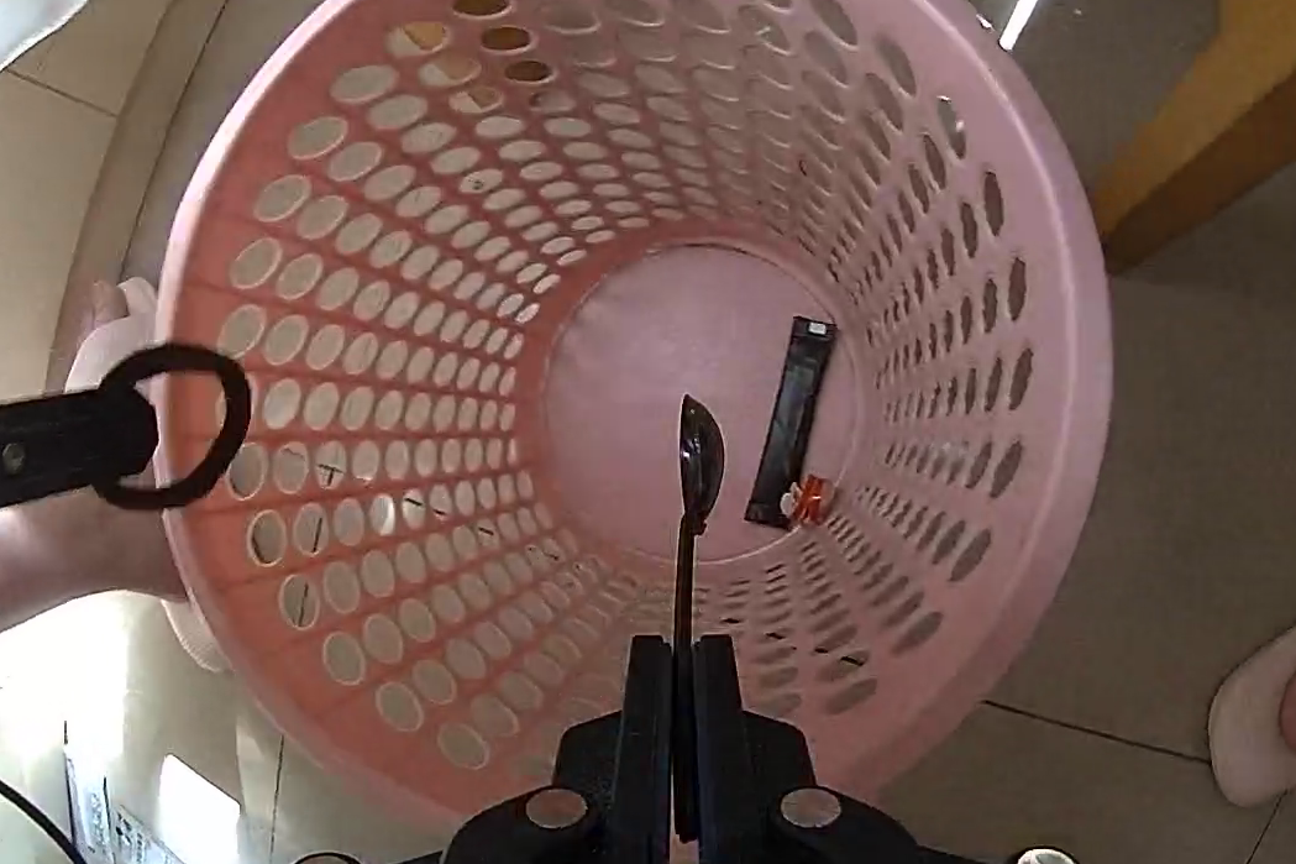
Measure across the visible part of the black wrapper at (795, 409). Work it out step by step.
True size ≈ 10.0 cm
Endpoints: (766, 524), (818, 322)
Apparent size = √((818 - 766)² + (524 - 322)²) = 209 px
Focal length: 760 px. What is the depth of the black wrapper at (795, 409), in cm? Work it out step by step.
Depth = focal length · true size / apparent size = 760 · 10.0 / 209 = 36.4 cm
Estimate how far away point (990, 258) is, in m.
0.17
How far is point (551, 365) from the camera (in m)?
0.38
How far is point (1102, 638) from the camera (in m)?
0.33
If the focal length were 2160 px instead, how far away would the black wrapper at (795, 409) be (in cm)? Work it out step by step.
Depth = focal length · true size / apparent size = 2160 · 10.0 / 209 = 103.3 cm
